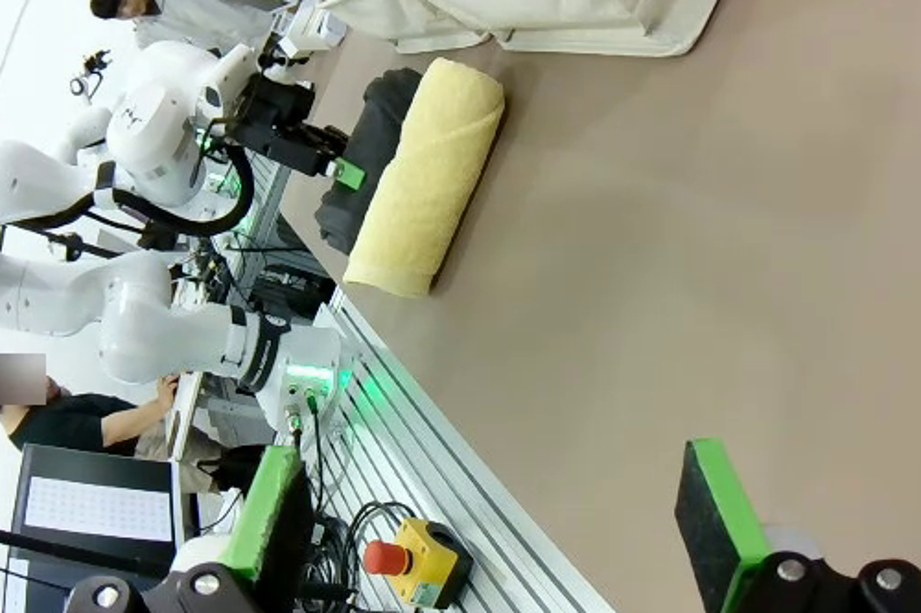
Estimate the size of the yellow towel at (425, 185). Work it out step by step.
Actual span ≈ 20.7 cm
Opposite edges: (383, 290), (473, 70)
Apparent span = √((473 − 383)² + (290 − 70)²) = 238 px
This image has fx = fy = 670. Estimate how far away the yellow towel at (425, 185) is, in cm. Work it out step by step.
Depth = focal length × actual span / apparent span = 670 × 20.7 / 238 = 58.3 cm
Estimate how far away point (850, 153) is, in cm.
31.0
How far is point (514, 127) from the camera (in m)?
0.577
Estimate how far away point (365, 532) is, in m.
0.872
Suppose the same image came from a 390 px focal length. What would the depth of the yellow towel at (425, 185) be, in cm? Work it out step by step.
Depth = focal length × actual span / apparent span = 390 × 20.7 / 238 = 33.9 cm
